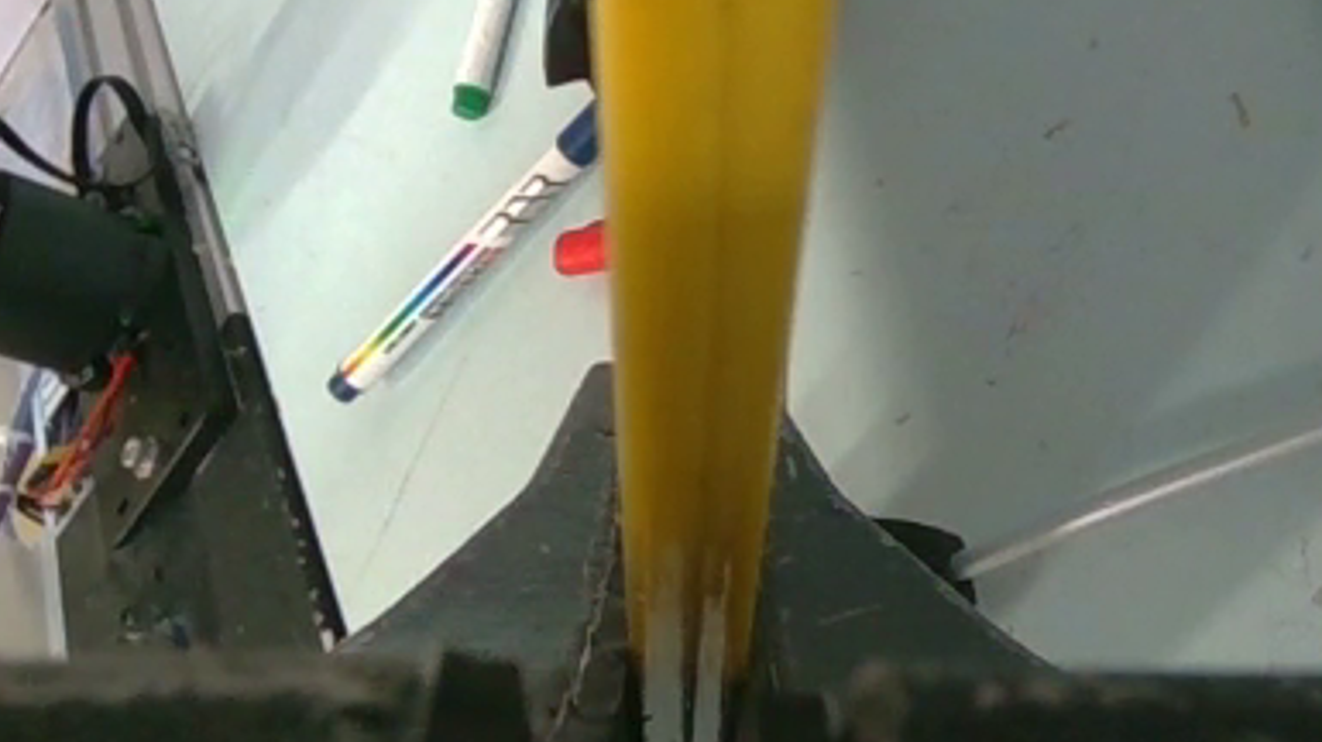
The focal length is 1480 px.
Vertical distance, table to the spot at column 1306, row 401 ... 0 in
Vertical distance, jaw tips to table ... 5 in
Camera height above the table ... 9 in
